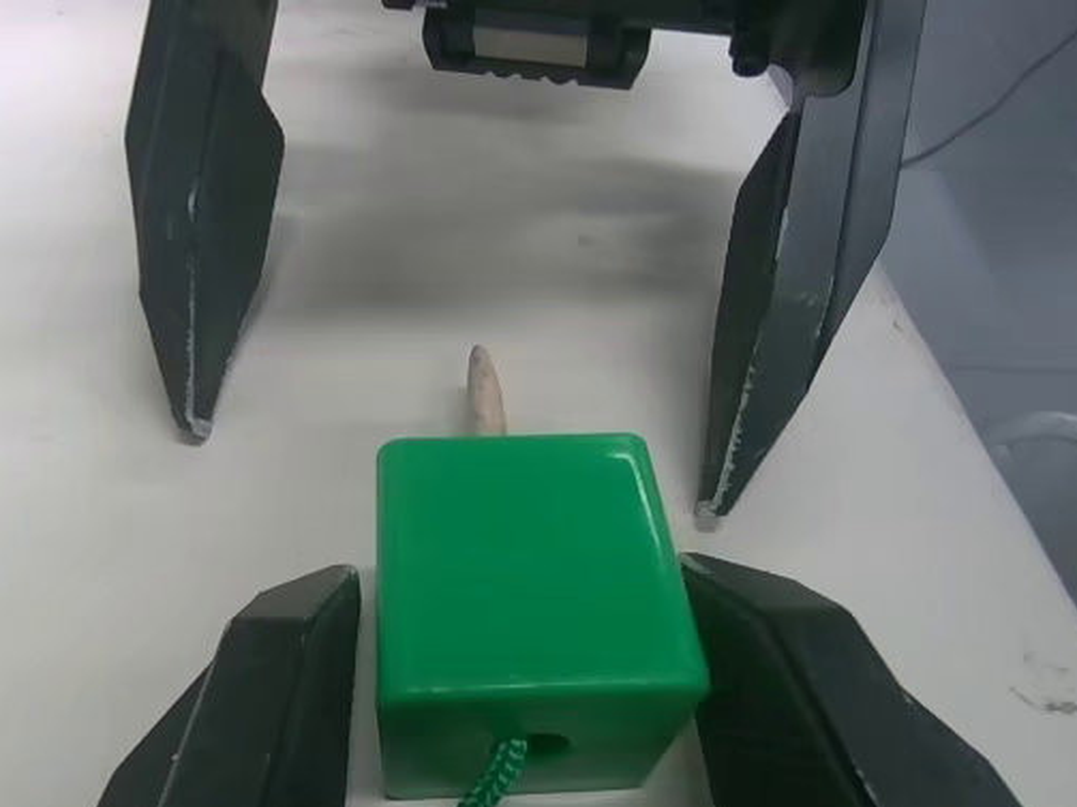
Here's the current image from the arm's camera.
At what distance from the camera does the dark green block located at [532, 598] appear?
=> I'd say 8.0 centimeters.
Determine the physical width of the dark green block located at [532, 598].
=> Approximately 3.0 centimeters.
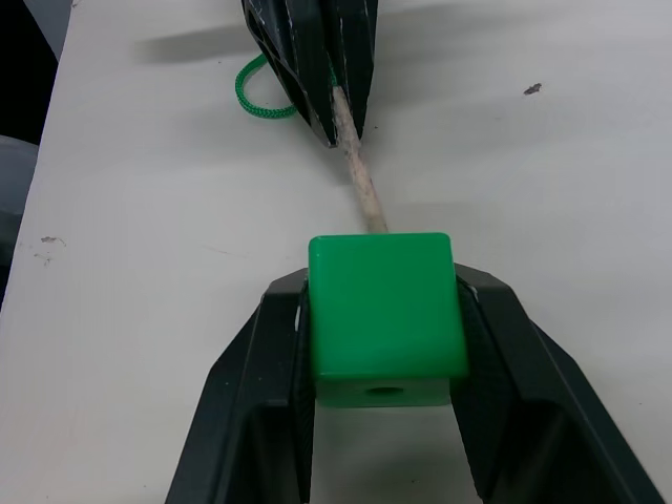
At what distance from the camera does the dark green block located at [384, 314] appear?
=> I'd say 7.3 centimeters.
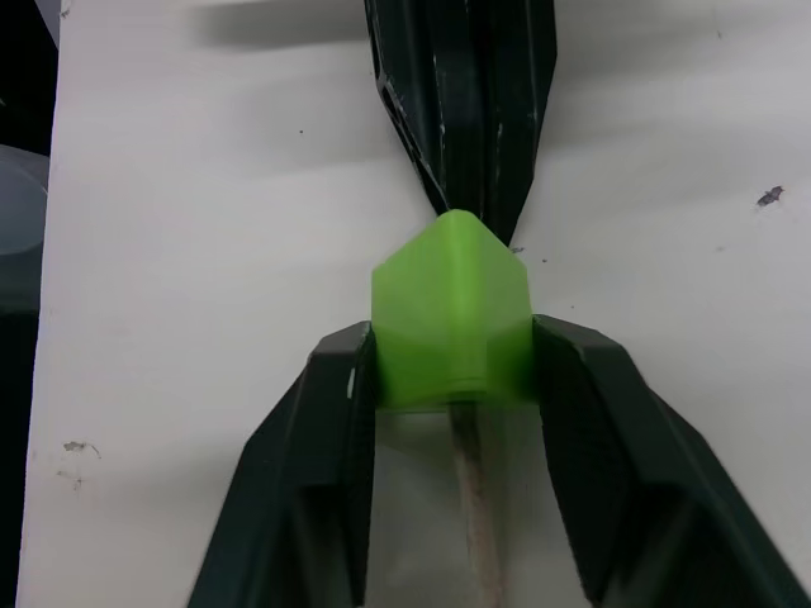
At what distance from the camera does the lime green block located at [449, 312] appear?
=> I'd say 7.7 centimeters.
